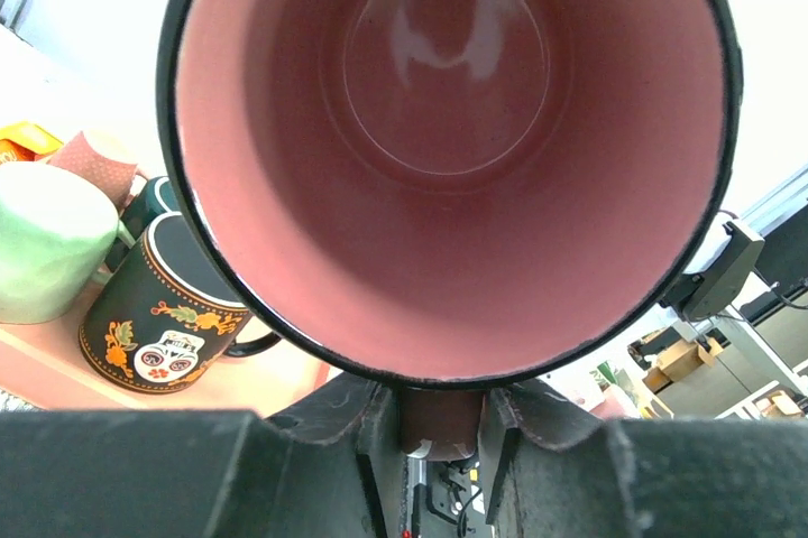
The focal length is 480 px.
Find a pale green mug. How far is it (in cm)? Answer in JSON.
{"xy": [47, 226], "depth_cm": 31.6}
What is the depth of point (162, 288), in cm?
33.5
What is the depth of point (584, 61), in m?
0.12
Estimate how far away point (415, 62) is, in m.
0.13
